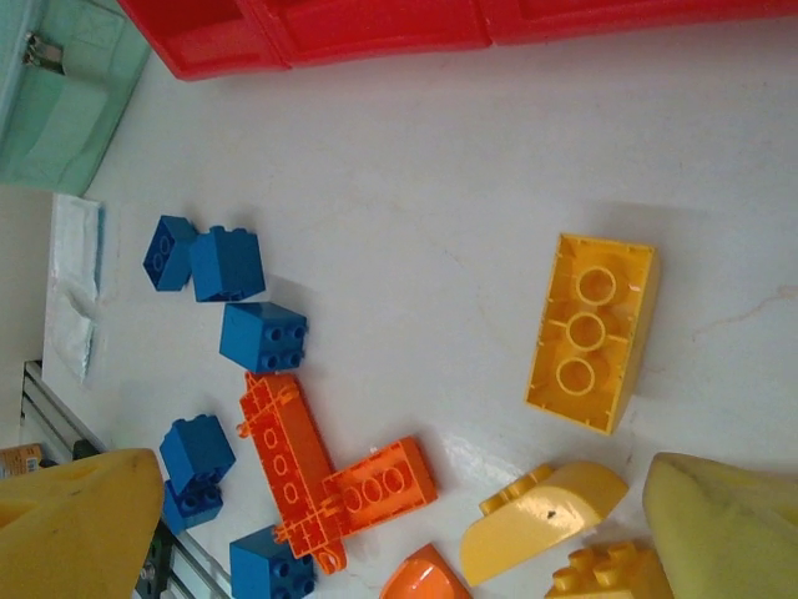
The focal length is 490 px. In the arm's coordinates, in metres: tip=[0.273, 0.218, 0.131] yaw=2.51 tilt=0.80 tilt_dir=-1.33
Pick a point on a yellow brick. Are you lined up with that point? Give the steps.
Yellow brick: pixel (605, 281)
Going straight down, the gripper lands at: (576, 399)
Gap right in the picture ≈ 0.009 m
Gap up in the picture ≈ 0.041 m
Picture right, in the arm's axes = (cos(yaw), sin(yaw)) = (cos(2.51), sin(2.51)) = (-0.807, 0.590)
Picture up, in the arm's axes = (-sin(yaw), cos(yaw)) = (-0.590, -0.807)
Move = gap right × picture right + gap up × picture up = 0.009 × (-0.807, 0.590) + 0.041 × (-0.590, -0.807) = (-0.031, -0.028) m
Target = tip + move = (0.273, 0.218) + (-0.031, -0.028) = (0.242, 0.190) m
Length of the move = √((-0.031)² + (-0.028)²) = 0.042 m
Lined up (within 0.02 m)? 0.042 ≥ 0.02, so no
